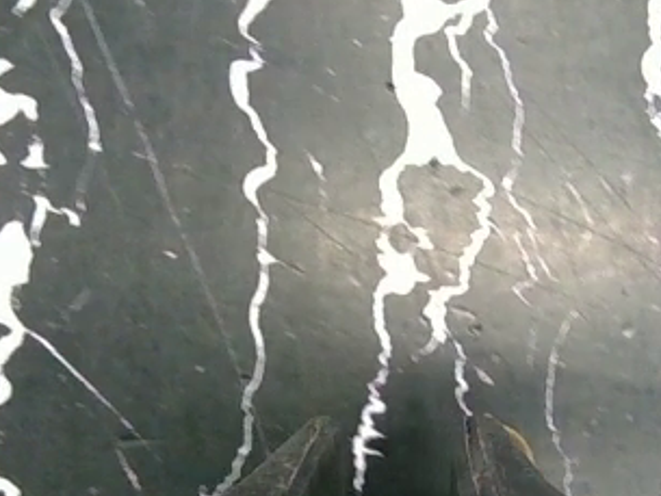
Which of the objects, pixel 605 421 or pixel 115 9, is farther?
pixel 115 9

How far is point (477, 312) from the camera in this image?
7.16 inches

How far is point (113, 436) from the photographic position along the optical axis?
0.616 ft

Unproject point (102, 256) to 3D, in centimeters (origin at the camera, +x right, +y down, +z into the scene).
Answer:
(-4.9, 0.2, 19.2)

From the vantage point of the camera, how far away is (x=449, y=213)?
0.607ft

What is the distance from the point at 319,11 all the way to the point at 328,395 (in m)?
0.083

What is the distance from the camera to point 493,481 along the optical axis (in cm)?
10.4

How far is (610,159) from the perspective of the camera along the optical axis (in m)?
0.182

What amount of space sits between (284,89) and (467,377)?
7.4 centimetres

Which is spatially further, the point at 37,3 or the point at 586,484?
the point at 37,3

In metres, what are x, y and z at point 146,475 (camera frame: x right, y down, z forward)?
(-0.040, 0.049, 0.186)

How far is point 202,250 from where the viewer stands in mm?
190

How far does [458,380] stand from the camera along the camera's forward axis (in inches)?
7.11

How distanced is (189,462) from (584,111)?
11.4 centimetres

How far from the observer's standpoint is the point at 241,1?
0.640 feet

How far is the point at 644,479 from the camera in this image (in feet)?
0.569

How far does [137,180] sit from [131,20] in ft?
0.115

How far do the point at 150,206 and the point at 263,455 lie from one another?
2.33 inches

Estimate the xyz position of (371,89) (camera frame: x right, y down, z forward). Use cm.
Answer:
(0.9, -3.4, 19.0)
